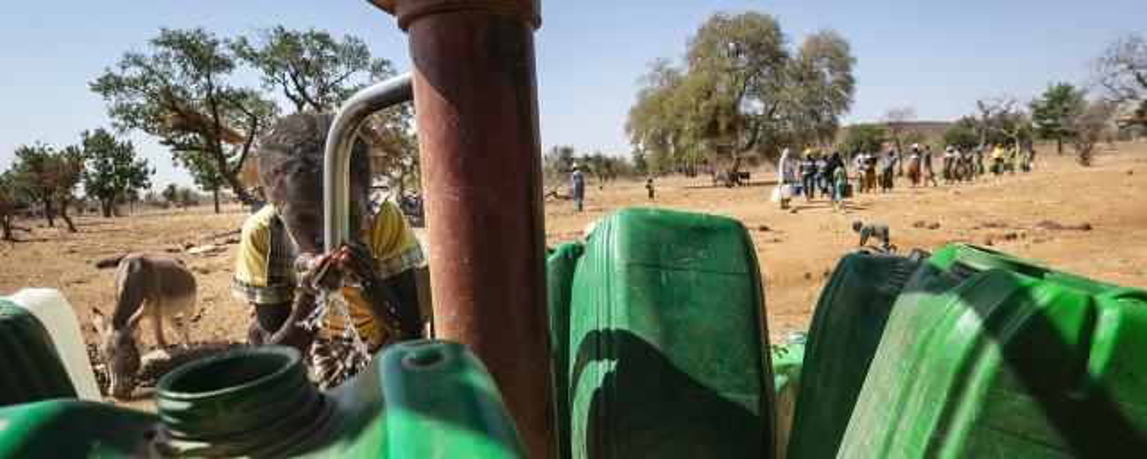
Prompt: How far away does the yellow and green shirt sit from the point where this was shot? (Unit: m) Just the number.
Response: 1.54

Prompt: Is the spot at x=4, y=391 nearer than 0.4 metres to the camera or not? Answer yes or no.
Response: No.

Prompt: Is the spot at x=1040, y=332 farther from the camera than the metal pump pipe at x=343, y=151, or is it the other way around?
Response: metal pump pipe at x=343, y=151

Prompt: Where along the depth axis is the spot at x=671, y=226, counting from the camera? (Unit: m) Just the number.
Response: 1.33

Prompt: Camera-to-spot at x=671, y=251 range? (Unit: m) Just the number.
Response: 1.31

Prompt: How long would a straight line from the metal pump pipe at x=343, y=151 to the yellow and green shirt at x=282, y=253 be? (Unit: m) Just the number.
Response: 0.50

